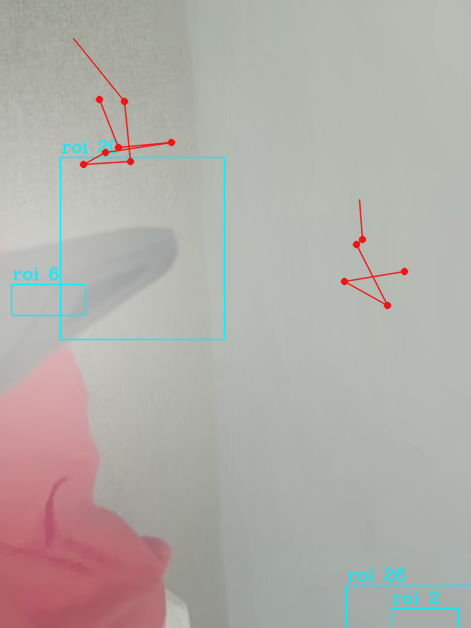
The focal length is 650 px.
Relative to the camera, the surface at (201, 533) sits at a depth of 514 millimetres.
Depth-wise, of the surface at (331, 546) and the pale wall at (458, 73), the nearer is the pale wall at (458, 73).
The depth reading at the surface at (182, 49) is 402 millimetres.
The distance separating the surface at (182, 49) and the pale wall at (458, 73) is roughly 253 millimetres.
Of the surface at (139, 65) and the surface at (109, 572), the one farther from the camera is the surface at (139, 65).
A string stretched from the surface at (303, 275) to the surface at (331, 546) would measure 295 millimetres.
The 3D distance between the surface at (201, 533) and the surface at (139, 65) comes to 331 millimetres.
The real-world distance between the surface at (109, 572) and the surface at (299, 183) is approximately 402 millimetres.
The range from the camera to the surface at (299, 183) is 619 millimetres.
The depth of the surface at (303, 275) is 657 millimetres.
